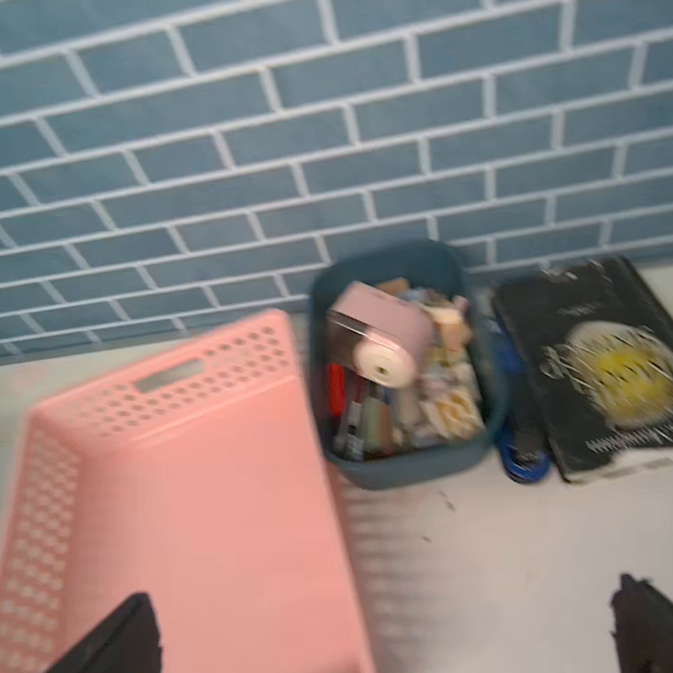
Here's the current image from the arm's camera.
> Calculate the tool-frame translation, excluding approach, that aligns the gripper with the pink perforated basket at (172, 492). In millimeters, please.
196 mm left and 239 mm down.
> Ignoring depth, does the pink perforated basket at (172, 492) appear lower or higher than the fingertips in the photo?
Higher.
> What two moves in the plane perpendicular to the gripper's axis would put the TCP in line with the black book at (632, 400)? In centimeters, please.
22.2 cm right and 14.3 cm down.
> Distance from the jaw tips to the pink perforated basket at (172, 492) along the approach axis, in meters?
0.275 m.
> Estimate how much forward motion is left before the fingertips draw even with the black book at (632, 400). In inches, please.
11.1 in.
